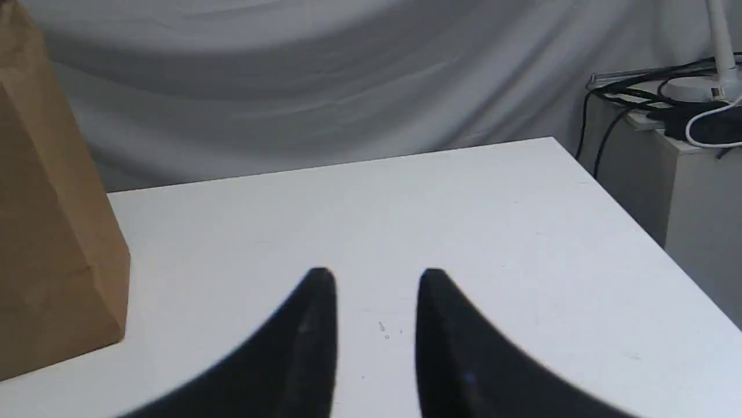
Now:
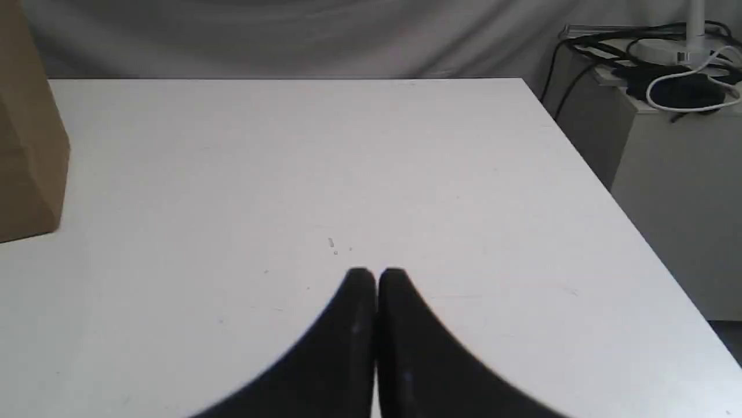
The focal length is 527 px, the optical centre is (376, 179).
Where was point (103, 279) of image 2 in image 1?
[167, 385]
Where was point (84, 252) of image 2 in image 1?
[148, 359]
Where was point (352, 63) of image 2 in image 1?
[386, 138]
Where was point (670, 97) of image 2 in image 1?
[711, 133]
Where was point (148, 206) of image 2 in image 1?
[204, 307]
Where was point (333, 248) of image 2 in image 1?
[383, 333]
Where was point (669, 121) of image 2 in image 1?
[715, 158]
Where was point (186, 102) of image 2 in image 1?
[233, 200]
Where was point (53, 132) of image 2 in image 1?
[114, 245]
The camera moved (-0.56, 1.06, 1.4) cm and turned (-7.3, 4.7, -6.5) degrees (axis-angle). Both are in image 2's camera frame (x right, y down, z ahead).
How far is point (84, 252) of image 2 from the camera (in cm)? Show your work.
Same point in image 1: (148, 359)
Lens distortion: small
With the camera's turn undone = (148, 359) rotated by (7.3, -4.7, 6.5) degrees = (87, 263)
Disparity in y = 263 − 252 = 11 px
Pixels from centre = 263 − 179 = 84 px
Depth = (focal length × move down − pixels from centre × move ahead) ÷ disparity = (527 × 1.06 − 84 × 1.4) ÷ 11 = (558.62 − 117.6) ÷ 11 = 441.02 ÷ 11 = 40.1 cm
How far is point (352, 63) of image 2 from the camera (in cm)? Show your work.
Same point in image 1: (386, 138)
Lens distortion: small
With the camera's turn undone = (386, 138) rotated by (7.3, -4.7, 6.5) degrees = (351, 68)
Disparity in y = 68 − 63 = 5 px, too small to triangulate
Depth by eye ≈ 129.6 cm
